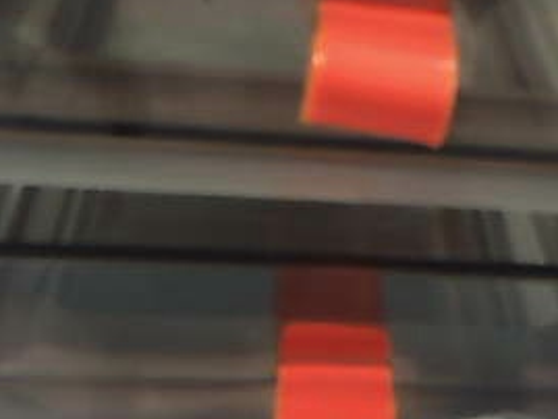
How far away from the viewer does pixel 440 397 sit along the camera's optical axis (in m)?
0.148

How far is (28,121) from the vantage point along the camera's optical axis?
0.116 metres

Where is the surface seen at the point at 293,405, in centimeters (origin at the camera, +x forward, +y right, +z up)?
(12.4, 0.2, -2.5)

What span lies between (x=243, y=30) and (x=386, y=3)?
19mm

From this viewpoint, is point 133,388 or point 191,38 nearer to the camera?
point 191,38

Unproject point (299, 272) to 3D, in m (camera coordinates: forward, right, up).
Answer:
(0.132, 0.003, -0.009)

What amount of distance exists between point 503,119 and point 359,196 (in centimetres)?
2.1

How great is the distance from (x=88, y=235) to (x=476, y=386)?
0.208 ft

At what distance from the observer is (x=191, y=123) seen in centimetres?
11.6

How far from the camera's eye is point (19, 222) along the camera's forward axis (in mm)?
129

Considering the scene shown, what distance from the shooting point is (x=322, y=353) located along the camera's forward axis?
0.131 meters

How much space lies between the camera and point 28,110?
11.5 cm

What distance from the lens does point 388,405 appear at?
0.125 m

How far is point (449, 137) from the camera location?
0.389 feet

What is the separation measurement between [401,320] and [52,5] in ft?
0.215

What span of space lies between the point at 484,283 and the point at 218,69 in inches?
2.00

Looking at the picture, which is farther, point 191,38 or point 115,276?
point 115,276

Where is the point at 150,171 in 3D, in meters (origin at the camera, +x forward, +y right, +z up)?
(0.119, -0.016, 0.005)

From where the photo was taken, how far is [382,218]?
132mm

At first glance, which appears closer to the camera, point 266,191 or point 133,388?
point 266,191

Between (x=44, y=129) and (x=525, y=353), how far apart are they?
78mm
